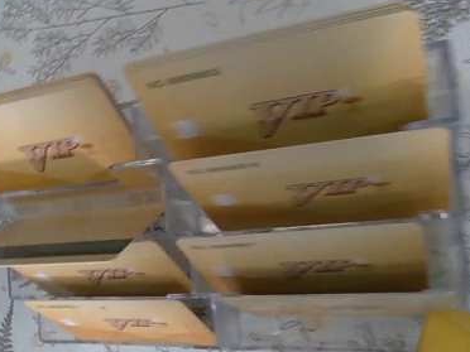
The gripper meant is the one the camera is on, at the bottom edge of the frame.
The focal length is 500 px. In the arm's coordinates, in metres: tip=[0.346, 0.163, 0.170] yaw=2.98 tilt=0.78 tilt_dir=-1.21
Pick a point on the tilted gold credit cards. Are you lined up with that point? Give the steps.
Tilted gold credit cards: pixel (293, 100)
Going straight down, the gripper lands at: (304, 292)
Offset right in the image ≈ 0.013 m, after correcting for the viewing angle (in raw pixels, the point is left of the landing spot)
Offset up in the image ≈ 0.062 m
Image right, in the arm's axes = (cos(yaw), sin(yaw)) = (cos(2.98), sin(2.98)) = (-0.987, 0.161)
Image up, in the arm's axes = (-sin(yaw), cos(yaw)) = (-0.161, -0.987)
Move = offset right × image right + offset up × image up = 0.013 × (-0.987, 0.161) + 0.062 × (-0.161, -0.987) = (-0.023, -0.059) m
Goal = tip + move = (0.346, 0.163) + (-0.023, -0.059) = (0.323, 0.104) m
Length of the move = √((-0.023)² + (-0.059)²) = 0.063 m
Lined up (within 0.02 m)? 0.063 ≥ 0.02, so no
